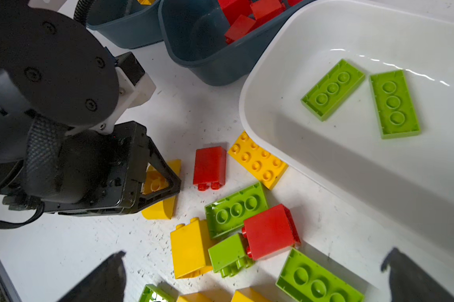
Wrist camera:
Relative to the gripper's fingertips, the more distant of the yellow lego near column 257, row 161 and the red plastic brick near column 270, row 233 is the yellow lego.
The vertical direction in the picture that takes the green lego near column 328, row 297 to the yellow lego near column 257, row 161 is up.
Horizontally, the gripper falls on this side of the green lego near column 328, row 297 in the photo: left
